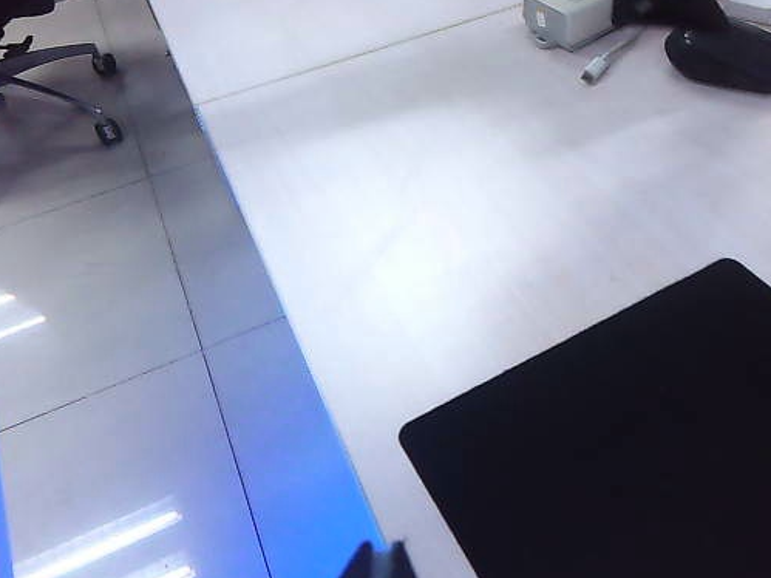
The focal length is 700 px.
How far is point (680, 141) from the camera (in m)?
0.491
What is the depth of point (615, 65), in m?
0.564
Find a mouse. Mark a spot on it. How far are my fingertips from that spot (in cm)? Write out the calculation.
Where the fingertips would meet: pixel (380, 546), depth ~ 9.6 cm
Mouse: pixel (740, 57), depth ~ 51.2 cm
Ahead = object depth - fingertip depth = 51.2 - 9.6 = 41.6 cm
Right of the fingertips ~ 22.3 cm
Down from the fingertips ~ -19.3 cm
Total distance = sqrt(ahead**2 + right**2 + down**2) = sqrt(41.6**2 + 22.3**2 + (-19.3)**2) = 51.0 cm
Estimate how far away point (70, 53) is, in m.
2.072
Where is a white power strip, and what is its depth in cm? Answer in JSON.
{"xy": [569, 13], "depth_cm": 55.7}
